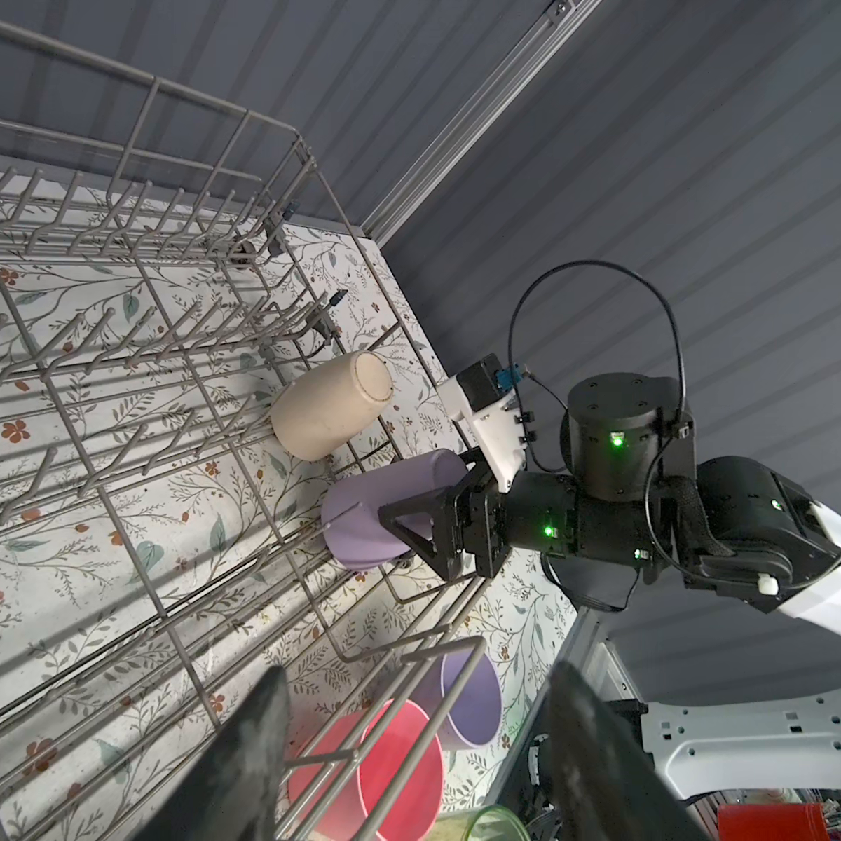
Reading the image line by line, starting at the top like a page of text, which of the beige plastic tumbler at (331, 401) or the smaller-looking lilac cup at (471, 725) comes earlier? The beige plastic tumbler
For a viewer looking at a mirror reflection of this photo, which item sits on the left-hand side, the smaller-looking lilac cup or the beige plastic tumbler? The smaller-looking lilac cup
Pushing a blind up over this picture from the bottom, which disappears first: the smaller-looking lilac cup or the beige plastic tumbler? The smaller-looking lilac cup
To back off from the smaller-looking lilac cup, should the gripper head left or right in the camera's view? Left
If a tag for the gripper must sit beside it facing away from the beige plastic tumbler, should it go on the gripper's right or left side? Right
